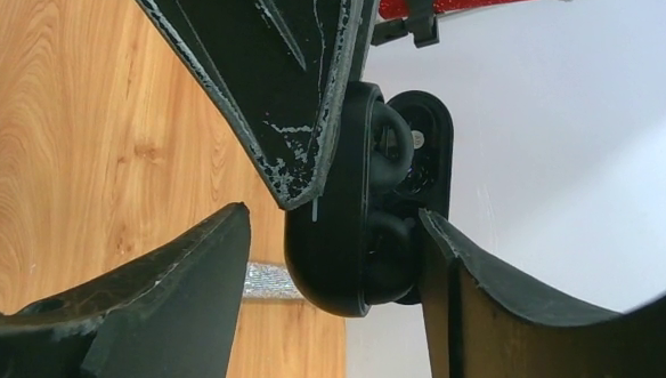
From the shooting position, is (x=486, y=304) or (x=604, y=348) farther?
(x=486, y=304)

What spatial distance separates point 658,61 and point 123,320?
79.4 cm

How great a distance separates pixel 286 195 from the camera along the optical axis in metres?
0.13

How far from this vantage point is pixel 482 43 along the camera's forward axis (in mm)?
797

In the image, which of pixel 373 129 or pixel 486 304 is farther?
pixel 373 129

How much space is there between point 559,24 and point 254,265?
1.947ft

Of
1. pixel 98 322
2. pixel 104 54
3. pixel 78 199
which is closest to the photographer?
pixel 98 322

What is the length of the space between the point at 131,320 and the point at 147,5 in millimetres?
75

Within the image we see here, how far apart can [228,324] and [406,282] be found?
1.92 inches

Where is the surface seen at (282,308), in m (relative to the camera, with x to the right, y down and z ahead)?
(-0.063, 0.151, 0.631)

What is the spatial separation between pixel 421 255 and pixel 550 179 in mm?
629

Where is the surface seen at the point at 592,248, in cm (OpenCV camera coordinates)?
(34.8, 7.9, 64.6)

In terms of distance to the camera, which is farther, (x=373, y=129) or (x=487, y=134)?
(x=487, y=134)

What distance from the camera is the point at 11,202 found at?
0.35 m

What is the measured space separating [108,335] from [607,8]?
33.09 inches

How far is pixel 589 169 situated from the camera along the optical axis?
672 millimetres

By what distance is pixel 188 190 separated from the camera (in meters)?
0.51

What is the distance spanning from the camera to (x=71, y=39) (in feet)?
1.34

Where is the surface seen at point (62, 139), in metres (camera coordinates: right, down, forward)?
(-0.214, -0.039, 0.392)

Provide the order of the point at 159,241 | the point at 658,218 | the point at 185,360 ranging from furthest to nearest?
the point at 658,218 > the point at 159,241 > the point at 185,360

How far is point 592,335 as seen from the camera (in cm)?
4.4

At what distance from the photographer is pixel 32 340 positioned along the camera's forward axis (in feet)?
0.17

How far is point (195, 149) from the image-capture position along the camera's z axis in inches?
20.70
